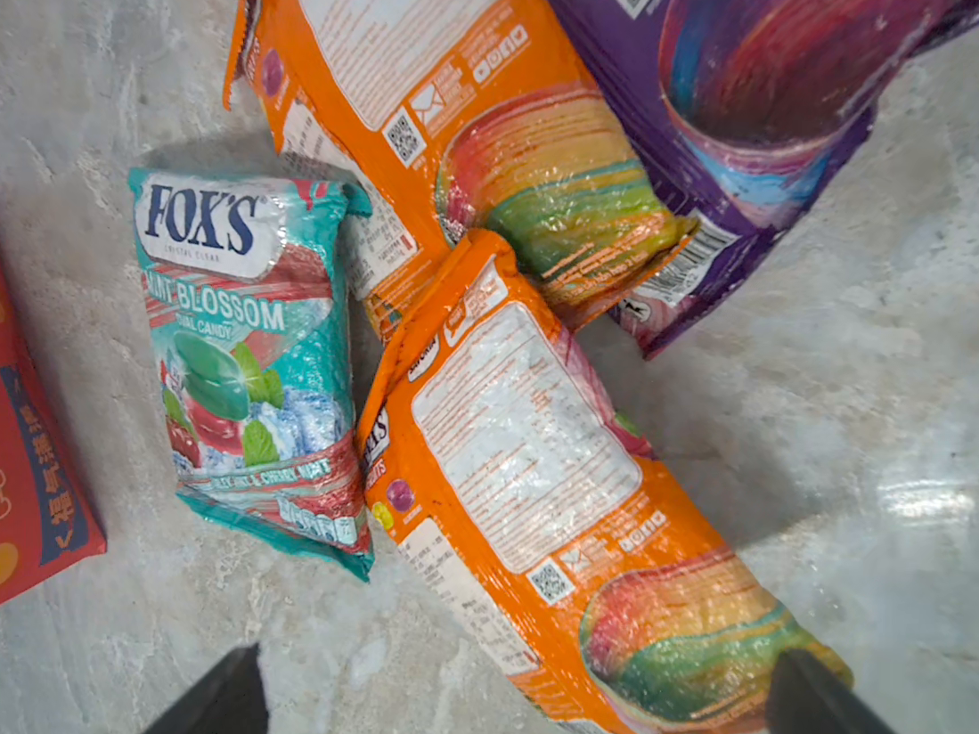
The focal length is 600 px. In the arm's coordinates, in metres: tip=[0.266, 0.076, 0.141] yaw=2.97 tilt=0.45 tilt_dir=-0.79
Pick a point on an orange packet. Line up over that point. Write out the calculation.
Orange packet: at (549, 528)
Spot straight below the gripper: (614, 478)
Offset right in the image ≈ -0.019 m
Offset up in the image ≈ -0.018 m
Image right, in the arm's axes = (cos(yaw), sin(yaw)) = (cos(2.97), sin(2.97)) = (-0.985, 0.171)
Image up, in the arm's axes = (-sin(yaw), cos(yaw)) = (-0.171, -0.985)
Move = offset right × image right + offset up × image up = -0.019 × (-0.985, 0.171) + (-0.018) × (-0.171, -0.985) = (0.022, 0.014) m
Target = tip + move = (0.266, 0.076) + (0.022, 0.014) = (0.288, 0.090) m
Distance to move = √(0.022² + 0.014²) = 0.026 m
Lined up to begin with (within 0.02 m)? 0.026 ≥ 0.02, so no
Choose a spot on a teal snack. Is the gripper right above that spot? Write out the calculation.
Teal snack: at (246, 294)
Spot straight below the gripper: (614, 478)
Offset right in the image ≈ -0.136 m
Offset up in the image ≈ 0.040 m
Image right, in the arm's axes = (cos(yaw), sin(yaw)) = (cos(2.97), sin(2.97)) = (-0.985, 0.171)
Image up, in the arm's axes = (-sin(yaw), cos(yaw)) = (-0.171, -0.985)
Move = offset right × image right + offset up × image up = -0.136 × (-0.985, 0.171) + 0.040 × (-0.171, -0.985) = (0.127, -0.063) m
Target = tip + move = (0.266, 0.076) + (0.127, -0.063) = (0.393, 0.013) m
Distance to move = √(0.127² + (-0.063)²) = 0.142 m
Lined up (within 0.02 m)? 0.142 ≥ 0.02, so no
